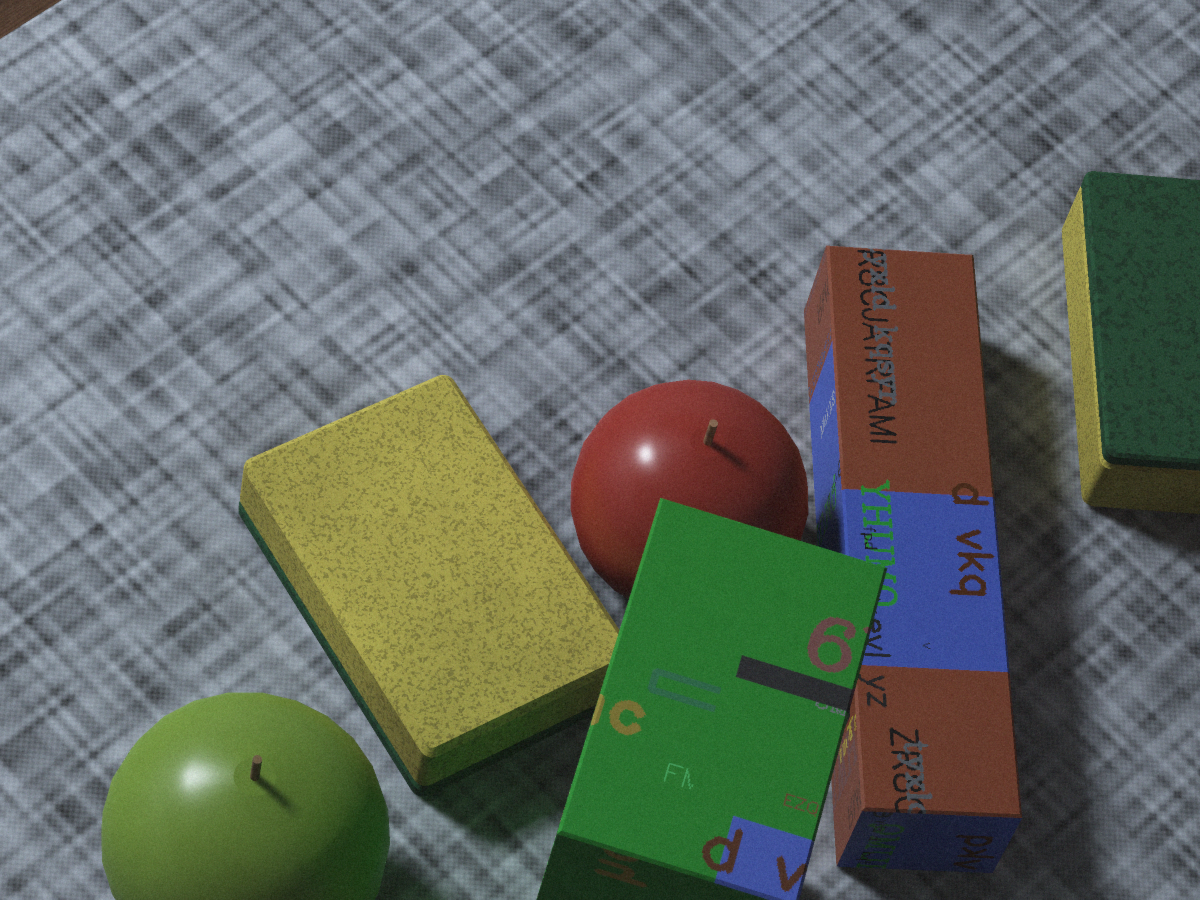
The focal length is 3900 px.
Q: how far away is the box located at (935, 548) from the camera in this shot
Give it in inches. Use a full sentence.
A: The distance between the lens and the box located at (935, 548) is 44.4 in.
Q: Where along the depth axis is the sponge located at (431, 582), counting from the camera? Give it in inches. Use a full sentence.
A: The picture puts the sponge located at (431, 582) at a depth of 43.7 in.
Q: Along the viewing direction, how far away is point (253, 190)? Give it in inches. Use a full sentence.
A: In camera coordinates, point (253, 190) has a depth of 47.4 in.
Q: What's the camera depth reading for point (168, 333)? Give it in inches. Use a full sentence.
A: Measured from the camera, point (168, 333) is 46.2 in away.
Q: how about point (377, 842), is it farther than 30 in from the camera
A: yes
